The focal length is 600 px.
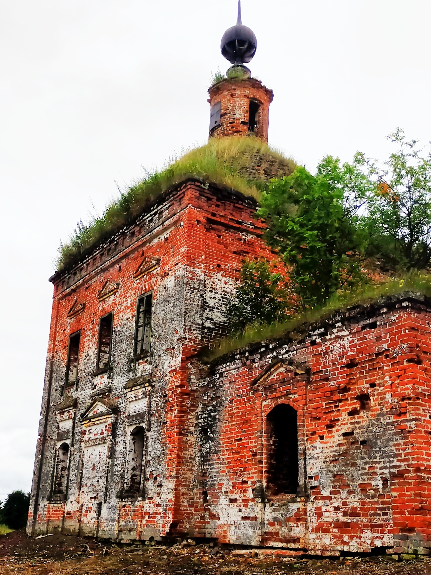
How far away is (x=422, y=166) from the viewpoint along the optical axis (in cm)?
1315

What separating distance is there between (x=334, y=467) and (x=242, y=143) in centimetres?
1261

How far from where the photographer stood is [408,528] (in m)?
7.47

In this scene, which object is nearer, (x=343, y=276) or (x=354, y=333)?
(x=354, y=333)

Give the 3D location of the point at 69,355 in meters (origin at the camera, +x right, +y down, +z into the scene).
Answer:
(-4.57, 2.13, 18.56)

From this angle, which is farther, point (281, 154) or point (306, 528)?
point (281, 154)

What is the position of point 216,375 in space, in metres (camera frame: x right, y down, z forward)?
(0.02, 1.79, 12.17)

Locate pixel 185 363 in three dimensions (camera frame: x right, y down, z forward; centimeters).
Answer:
(-65, 164, 1286)

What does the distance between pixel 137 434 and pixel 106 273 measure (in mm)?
5304

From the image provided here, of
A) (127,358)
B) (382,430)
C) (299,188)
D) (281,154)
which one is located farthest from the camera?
(281,154)

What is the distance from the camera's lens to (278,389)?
10.3 metres

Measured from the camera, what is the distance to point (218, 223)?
47.4 ft

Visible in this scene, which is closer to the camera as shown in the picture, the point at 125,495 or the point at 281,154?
the point at 125,495

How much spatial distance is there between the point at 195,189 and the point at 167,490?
6821mm

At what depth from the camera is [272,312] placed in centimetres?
1409

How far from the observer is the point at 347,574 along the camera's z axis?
7.14 metres

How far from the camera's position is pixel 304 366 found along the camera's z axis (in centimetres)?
987

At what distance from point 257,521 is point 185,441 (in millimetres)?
2627

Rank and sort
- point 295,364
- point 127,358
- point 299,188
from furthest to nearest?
point 127,358 → point 299,188 → point 295,364

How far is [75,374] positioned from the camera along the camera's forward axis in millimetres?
18258

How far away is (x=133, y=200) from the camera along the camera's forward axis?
16.8 m

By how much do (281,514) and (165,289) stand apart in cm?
626

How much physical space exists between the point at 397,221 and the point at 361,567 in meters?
8.10
